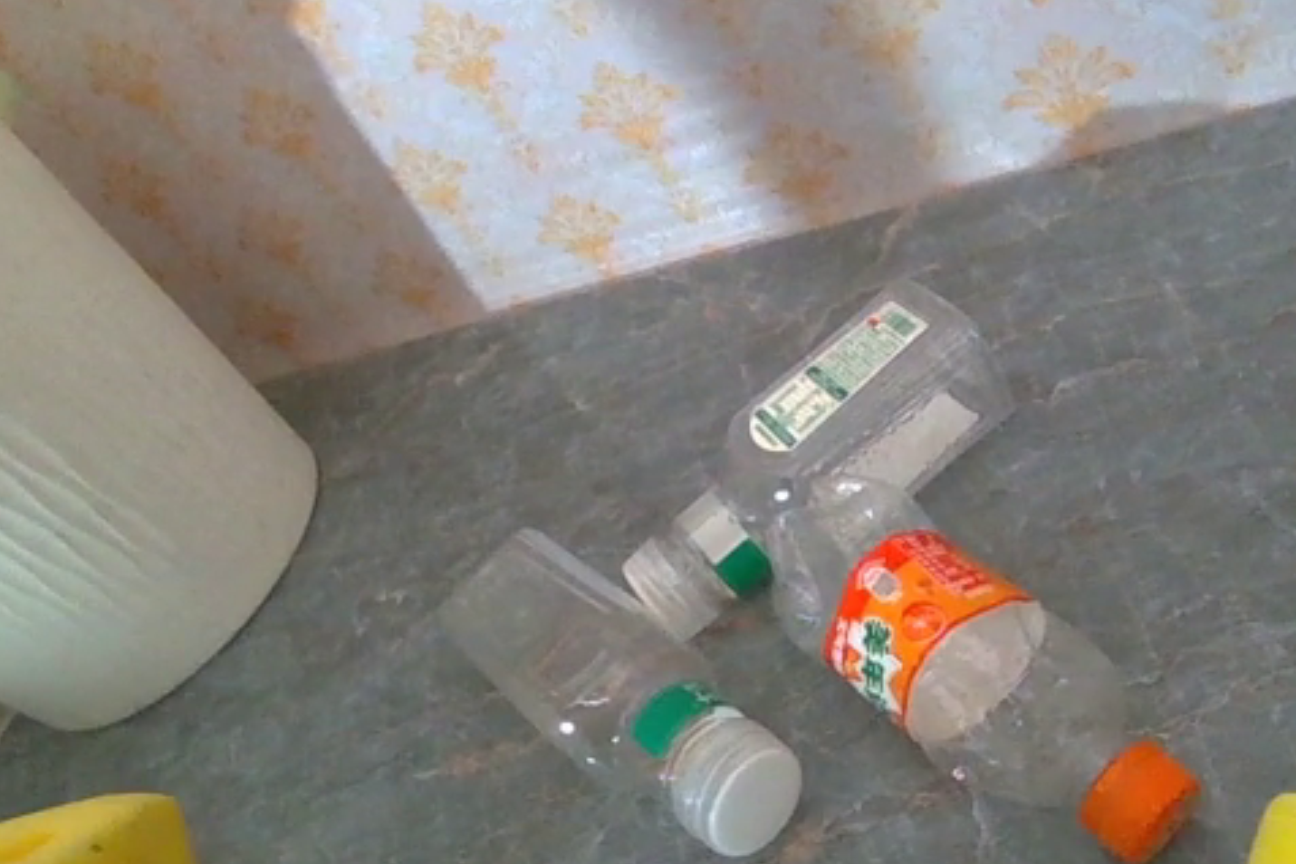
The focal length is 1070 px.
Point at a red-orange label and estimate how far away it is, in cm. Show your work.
Location: (914, 588)
Opposite edges: (846, 677), (966, 558)
Span in the image = sqrt((966 - 846)^2 + (677 - 558)^2) = 169 px
Actual span ≈ 5.4 cm
Distance from the camera = focal length * actual span / span in the image = 1070 * 5.4 / 169 = 34.2 cm
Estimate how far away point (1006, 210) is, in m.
0.52
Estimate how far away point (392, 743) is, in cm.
47.5
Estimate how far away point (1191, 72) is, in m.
0.48
